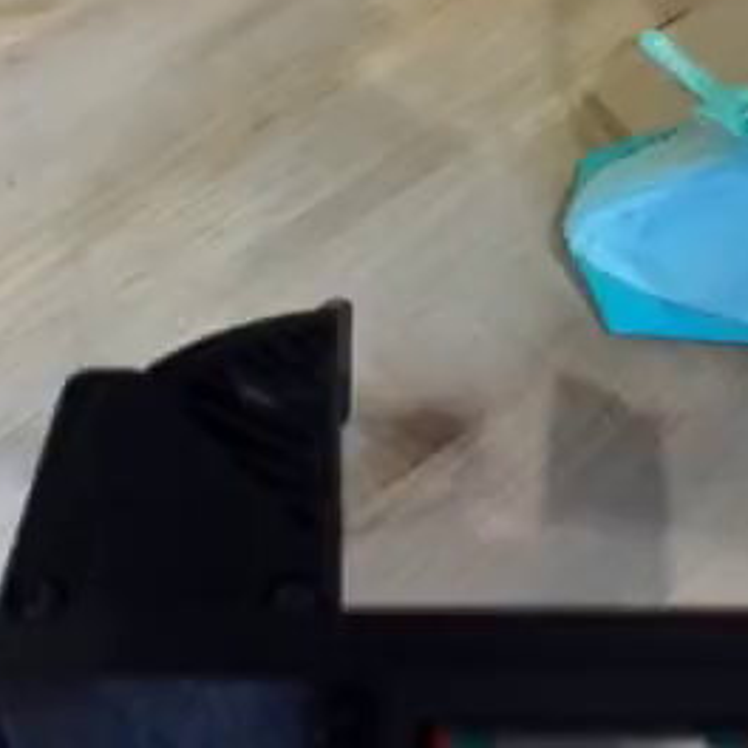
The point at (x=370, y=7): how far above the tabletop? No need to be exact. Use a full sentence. Relative to the tabletop, the height of the point at (x=370, y=7) is 0 centimeters.
